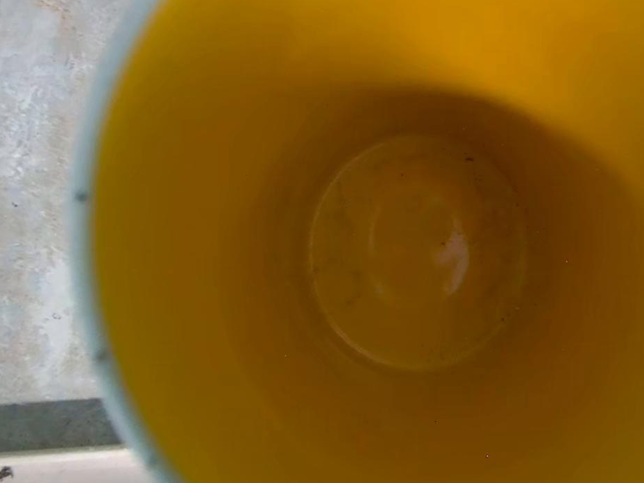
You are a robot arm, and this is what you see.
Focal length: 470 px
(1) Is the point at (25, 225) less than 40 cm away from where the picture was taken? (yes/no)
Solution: yes
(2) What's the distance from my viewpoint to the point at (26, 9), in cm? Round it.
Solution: 22 cm from the camera.
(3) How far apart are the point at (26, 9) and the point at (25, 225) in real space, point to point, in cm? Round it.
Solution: About 8 cm, straight-line.
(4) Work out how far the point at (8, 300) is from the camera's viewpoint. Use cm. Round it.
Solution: It's 21 cm away.
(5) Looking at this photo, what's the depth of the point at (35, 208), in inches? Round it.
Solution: 8 in, roughly.
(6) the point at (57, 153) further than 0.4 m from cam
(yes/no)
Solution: no
